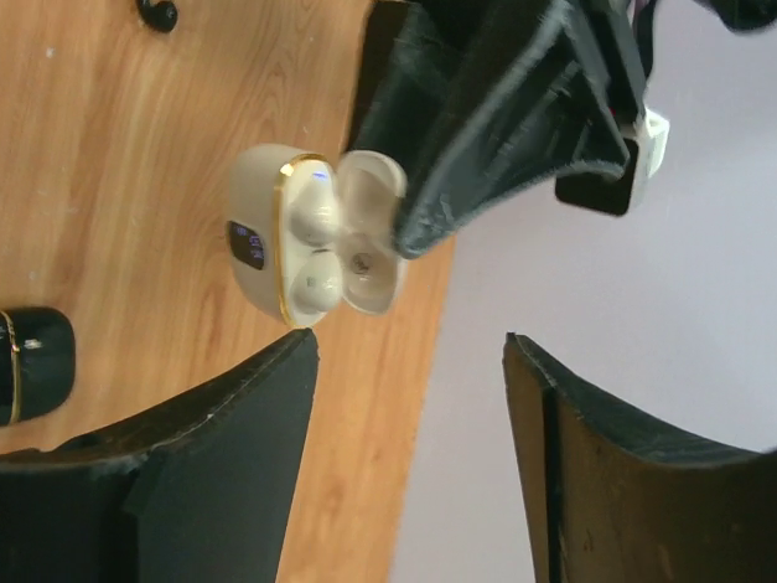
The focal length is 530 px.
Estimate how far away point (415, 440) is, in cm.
64.8
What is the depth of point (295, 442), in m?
0.126
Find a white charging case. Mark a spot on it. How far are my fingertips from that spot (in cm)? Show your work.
Where the fingertips would meet: at (410, 346), depth ≈ 14.9 cm
White charging case: at (315, 257), depth ≈ 15.4 cm
Forward = object depth - fingertip depth = 15.4 - 14.9 = 0.5 cm
Right of the fingertips ≈ -2.8 cm
Down from the fingertips ≈ -2.5 cm
Distance = √(forward² + right² + down²) = √(0.5² + (-2.8)² + (-2.5)²) = 3.8 cm
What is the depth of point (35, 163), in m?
0.246
